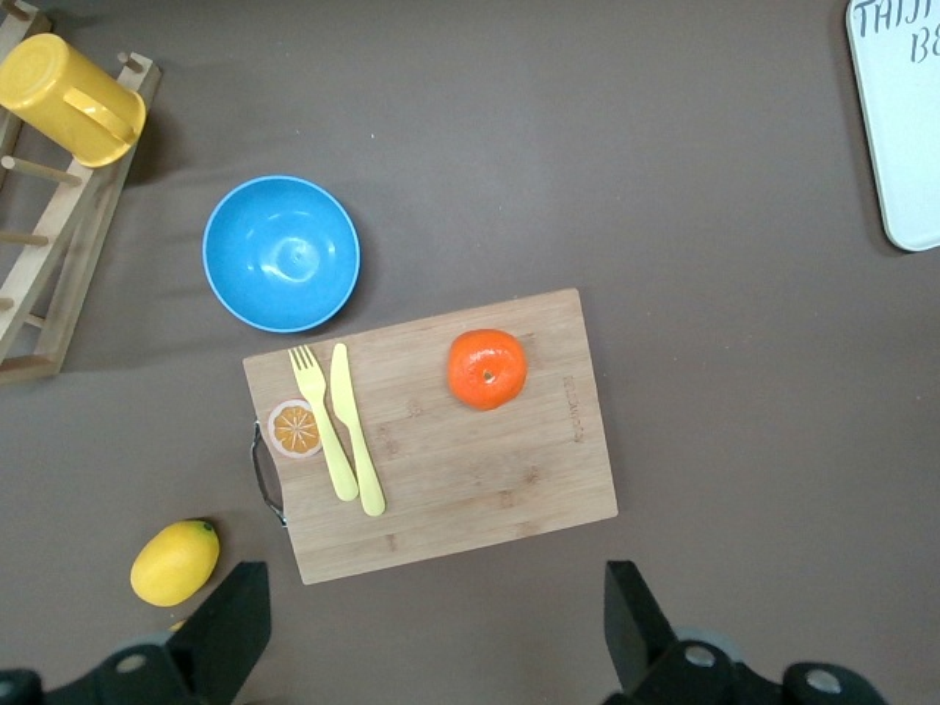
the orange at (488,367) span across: 6.9 centimetres
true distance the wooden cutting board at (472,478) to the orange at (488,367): 13.0 centimetres
